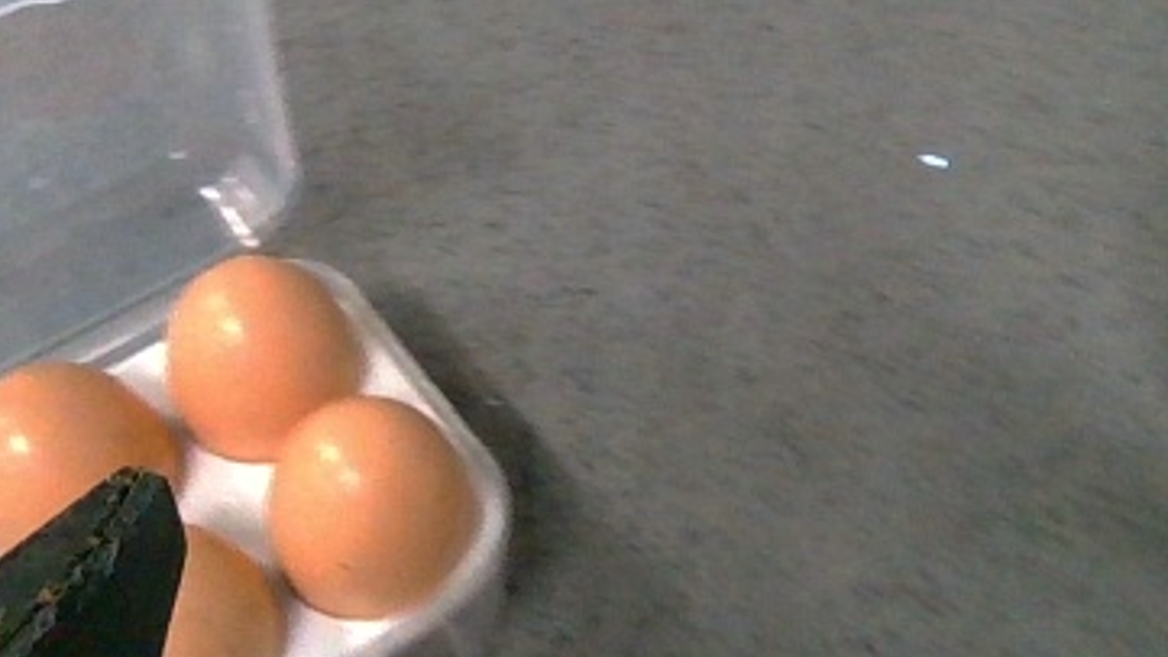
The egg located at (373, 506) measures 4 centimeters across.
